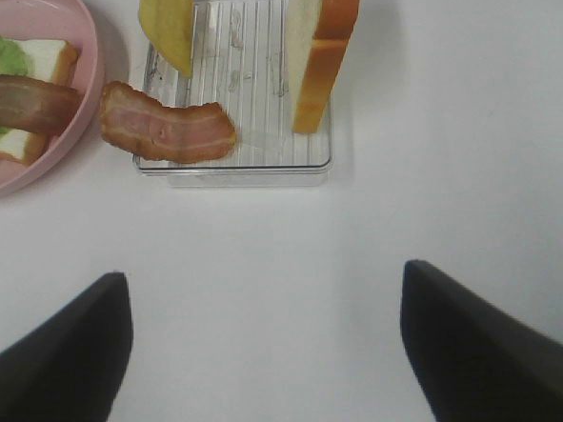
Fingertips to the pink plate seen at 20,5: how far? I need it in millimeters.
about 429 mm
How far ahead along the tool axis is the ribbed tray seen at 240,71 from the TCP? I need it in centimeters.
about 30.0 cm
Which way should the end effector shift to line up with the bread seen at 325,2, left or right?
right
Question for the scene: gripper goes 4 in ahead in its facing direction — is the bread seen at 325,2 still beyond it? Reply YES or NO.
YES
